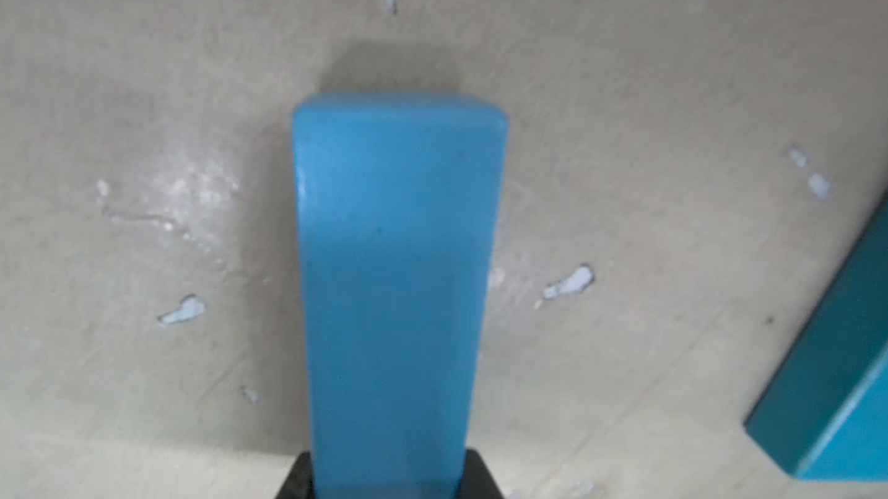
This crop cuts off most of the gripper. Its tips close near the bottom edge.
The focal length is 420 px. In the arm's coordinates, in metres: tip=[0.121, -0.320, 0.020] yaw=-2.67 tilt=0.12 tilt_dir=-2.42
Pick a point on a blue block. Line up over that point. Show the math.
Blue block: pixel (859, 381)
Spot straight below the gripper: (395, 473)
Gap right in the picture ≈ 0.095 m
Gap up in the picture ≈ 0.025 m
Picture right, in the arm's axes = (cos(yaw), sin(yaw)) = (cos(-2.67), sin(-2.67)) = (-0.891, -0.454)
Picture up, in the arm's axes = (-sin(yaw), cos(yaw)) = (0.454, -0.891)
Move = gap right * picture right + gap up * picture up = 0.095 * (-0.891, -0.454) + 0.025 * (0.454, -0.891) = (-0.073, -0.065) m
New position = tip + move = (0.121, -0.320) + (-0.073, -0.065) = (0.048, -0.385) m
Distance to move = sqrt((-0.073)^2 + (-0.065)^2) = 0.098 m
Lined up to begin with (within 0.02 m)? 0.098 >= 0.02, so no
